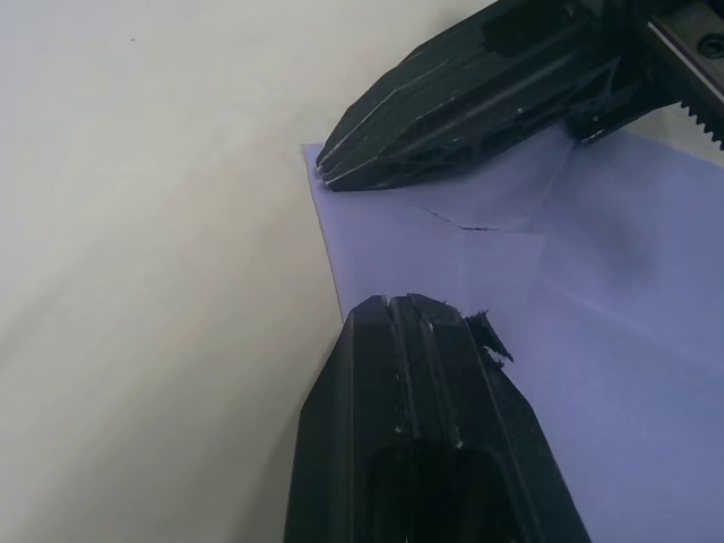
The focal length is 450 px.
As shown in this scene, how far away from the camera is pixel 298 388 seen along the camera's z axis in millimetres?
90

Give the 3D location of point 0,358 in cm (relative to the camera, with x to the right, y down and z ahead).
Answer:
(-7.2, 1.7, 8.7)

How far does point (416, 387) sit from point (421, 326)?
12 mm

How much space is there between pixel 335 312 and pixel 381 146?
3.9 centimetres

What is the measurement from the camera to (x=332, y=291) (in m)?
0.101

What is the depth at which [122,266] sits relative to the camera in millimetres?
97

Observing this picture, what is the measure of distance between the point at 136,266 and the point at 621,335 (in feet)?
0.360

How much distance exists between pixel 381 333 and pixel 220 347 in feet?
0.129

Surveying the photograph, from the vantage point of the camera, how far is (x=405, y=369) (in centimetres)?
6.5

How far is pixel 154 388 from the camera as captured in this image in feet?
0.286

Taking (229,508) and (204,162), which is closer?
(229,508)

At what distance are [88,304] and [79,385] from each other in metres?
0.017

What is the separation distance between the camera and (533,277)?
0.104 m

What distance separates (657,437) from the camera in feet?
0.296

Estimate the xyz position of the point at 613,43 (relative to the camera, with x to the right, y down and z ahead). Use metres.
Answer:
(0.055, -0.049, 0.096)

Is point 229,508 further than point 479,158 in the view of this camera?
No

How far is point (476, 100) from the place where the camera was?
97 mm

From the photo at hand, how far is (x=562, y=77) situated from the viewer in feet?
0.316

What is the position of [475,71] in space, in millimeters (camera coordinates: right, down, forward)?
(25, -44, 97)

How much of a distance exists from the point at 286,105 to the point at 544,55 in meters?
0.066

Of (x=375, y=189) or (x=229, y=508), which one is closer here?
(x=229, y=508)
